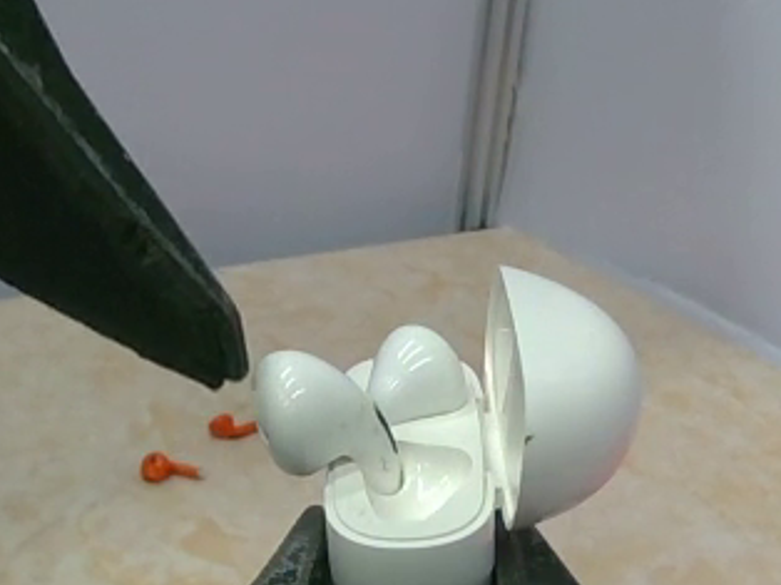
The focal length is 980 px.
From where this photo was taken, how far away is the white charging case?
Roughly 0.11m from the viewpoint.
check: width of the white earbud seen at (317,414) < 0.04m? (yes/no)
yes
